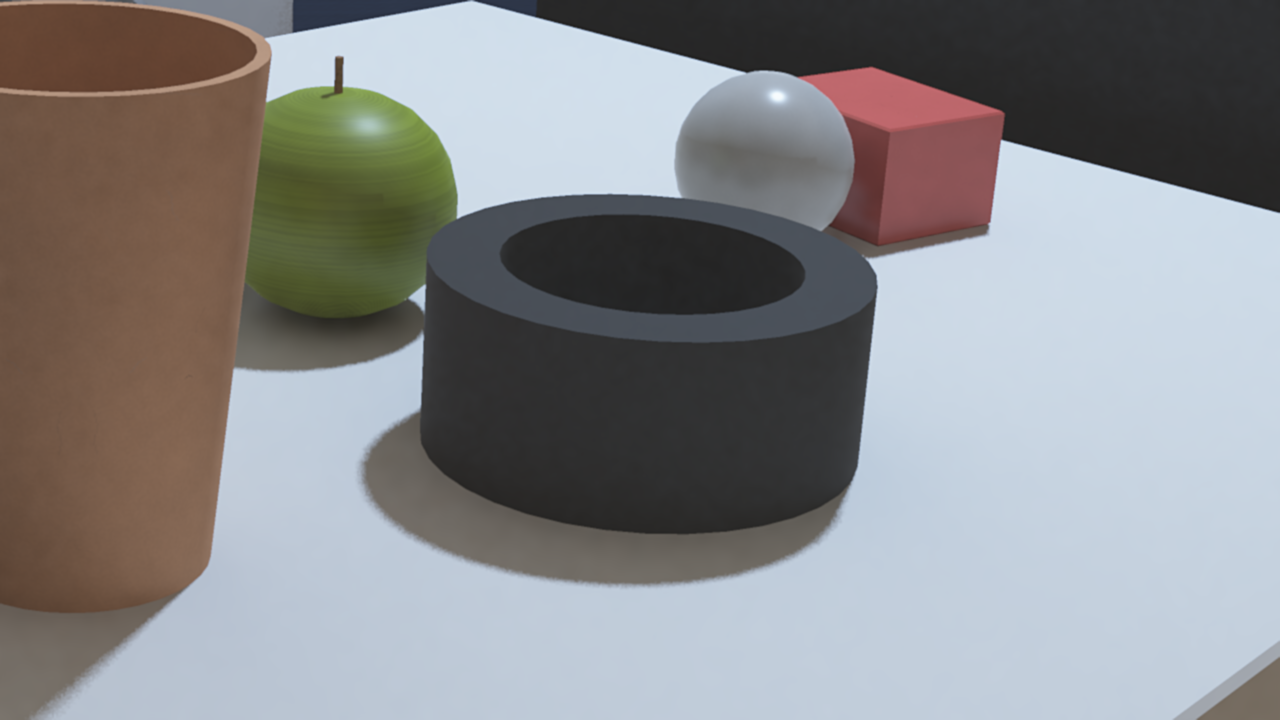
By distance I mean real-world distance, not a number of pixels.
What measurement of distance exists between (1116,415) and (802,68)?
410 millimetres

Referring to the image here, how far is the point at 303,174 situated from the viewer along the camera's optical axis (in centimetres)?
63.5

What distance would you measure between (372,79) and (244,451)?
0.364 m

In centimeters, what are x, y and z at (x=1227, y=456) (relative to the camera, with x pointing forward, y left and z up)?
(62.2, -15.4, -2.5)

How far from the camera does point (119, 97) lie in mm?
449

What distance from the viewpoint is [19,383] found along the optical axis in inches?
18.61

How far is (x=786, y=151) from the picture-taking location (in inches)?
28.35

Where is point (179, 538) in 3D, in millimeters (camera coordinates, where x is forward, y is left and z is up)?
(503, 98, -38)

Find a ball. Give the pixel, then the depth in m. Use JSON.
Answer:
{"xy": [766, 149], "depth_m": 0.720}

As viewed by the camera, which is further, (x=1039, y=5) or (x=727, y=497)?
(x=1039, y=5)

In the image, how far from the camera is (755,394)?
21.52 inches

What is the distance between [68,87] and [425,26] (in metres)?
0.497

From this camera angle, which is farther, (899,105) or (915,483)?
(899,105)

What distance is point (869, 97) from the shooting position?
78.9 cm

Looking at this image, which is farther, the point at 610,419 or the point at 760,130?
the point at 760,130

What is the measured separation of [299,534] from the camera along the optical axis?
540mm

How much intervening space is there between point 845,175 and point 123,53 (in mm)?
280

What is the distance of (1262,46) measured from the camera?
0.886 m
